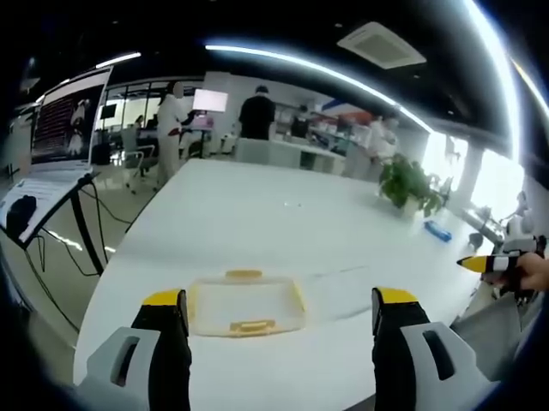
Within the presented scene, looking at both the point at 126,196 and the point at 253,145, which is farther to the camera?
the point at 126,196

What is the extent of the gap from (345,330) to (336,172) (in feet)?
9.816

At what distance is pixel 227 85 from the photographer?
11.880 feet

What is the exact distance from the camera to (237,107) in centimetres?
388.2

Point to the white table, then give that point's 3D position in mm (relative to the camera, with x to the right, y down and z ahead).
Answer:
(257, 223), at (-60, 46, 496)

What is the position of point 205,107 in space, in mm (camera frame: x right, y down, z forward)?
(-1096, -1464, 2244)

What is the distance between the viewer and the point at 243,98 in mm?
3864

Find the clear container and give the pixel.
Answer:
[246, 306]

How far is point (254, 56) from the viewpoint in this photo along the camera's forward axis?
10.096 feet

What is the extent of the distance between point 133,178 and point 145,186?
1.086 ft

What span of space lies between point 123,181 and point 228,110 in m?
2.878

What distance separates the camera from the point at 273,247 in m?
0.407

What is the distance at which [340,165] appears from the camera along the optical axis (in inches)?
114.29

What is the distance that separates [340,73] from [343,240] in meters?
3.853

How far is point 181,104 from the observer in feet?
5.355

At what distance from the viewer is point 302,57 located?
102.33 inches

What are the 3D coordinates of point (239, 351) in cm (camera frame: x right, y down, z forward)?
(-5.2, 19.0, 17.8)

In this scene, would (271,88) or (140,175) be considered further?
(271,88)

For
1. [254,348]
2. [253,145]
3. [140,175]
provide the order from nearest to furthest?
1. [254,348]
2. [253,145]
3. [140,175]
